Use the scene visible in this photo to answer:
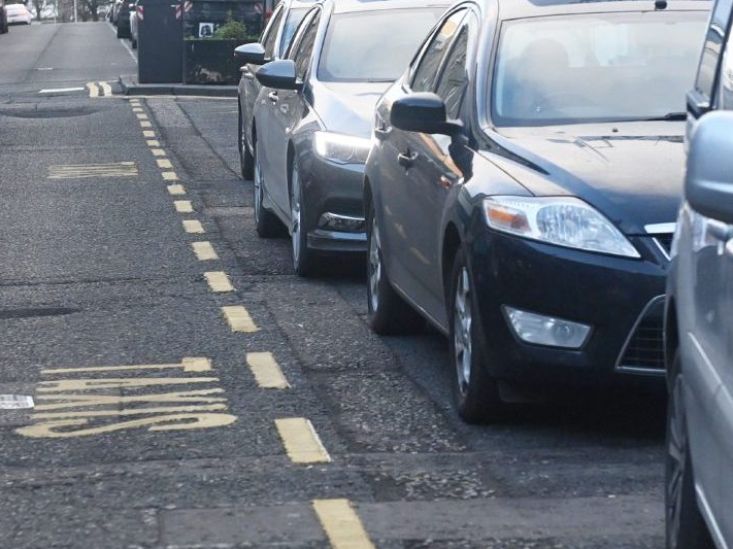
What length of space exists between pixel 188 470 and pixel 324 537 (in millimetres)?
1082

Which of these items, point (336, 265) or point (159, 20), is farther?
point (159, 20)

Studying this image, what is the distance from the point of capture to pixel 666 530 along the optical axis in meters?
5.38

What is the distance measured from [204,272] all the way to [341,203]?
1.40 m

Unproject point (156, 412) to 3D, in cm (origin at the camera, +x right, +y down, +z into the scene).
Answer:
(-78, 51, 790)

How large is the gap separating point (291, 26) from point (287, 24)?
20 cm

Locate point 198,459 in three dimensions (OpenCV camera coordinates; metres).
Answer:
(-0.55, 0.61, 7.00)

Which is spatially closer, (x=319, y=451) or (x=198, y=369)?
(x=319, y=451)

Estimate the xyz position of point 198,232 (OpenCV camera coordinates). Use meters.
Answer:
(-1.15, -0.29, 14.56)

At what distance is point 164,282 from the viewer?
11877mm

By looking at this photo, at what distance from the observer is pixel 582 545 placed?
5.75 metres

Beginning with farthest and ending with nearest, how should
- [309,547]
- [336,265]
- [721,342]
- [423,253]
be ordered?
[336,265], [423,253], [309,547], [721,342]

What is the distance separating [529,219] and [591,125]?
1.12 m

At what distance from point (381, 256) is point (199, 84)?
87.0 ft

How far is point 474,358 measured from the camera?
7342 mm

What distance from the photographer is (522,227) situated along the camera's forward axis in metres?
7.08

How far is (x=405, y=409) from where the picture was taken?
26.0 ft

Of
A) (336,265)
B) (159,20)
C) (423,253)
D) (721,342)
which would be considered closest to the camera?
(721,342)

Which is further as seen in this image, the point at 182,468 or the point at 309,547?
the point at 182,468

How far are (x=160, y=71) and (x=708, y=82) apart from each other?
1252 inches

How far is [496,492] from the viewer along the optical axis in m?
6.43

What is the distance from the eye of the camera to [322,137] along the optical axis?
448 inches

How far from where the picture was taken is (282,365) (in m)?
9.02
